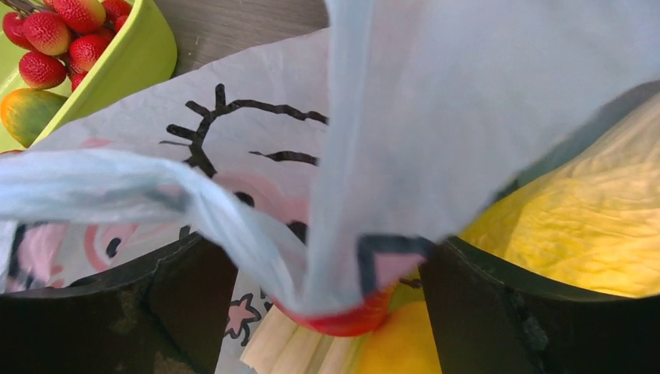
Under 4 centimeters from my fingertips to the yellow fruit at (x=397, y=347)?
nope
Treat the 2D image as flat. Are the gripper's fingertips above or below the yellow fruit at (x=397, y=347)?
above
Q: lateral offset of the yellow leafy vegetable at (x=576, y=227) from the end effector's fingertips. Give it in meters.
right: 0.111 meters
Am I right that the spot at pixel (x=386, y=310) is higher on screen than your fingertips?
nope
